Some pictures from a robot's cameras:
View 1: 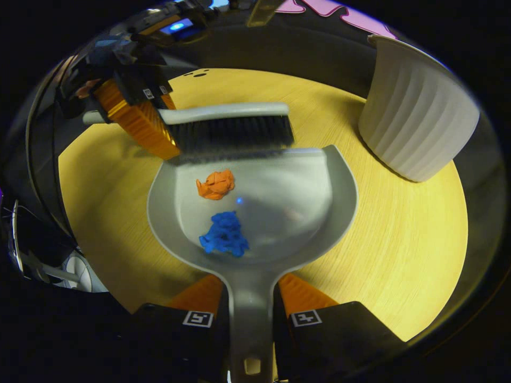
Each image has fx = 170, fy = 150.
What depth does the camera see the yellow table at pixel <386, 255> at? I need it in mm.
124 mm
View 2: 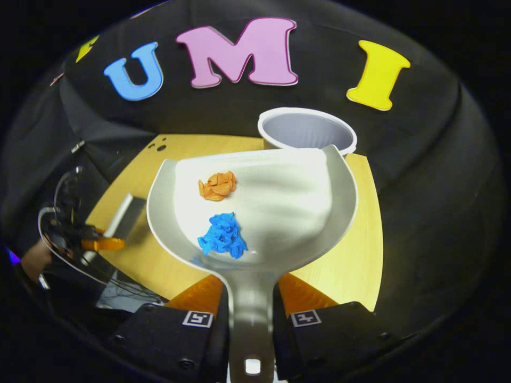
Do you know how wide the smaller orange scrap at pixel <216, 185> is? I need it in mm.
42 mm
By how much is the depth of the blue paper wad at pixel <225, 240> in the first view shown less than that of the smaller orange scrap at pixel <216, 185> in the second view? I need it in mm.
24 mm
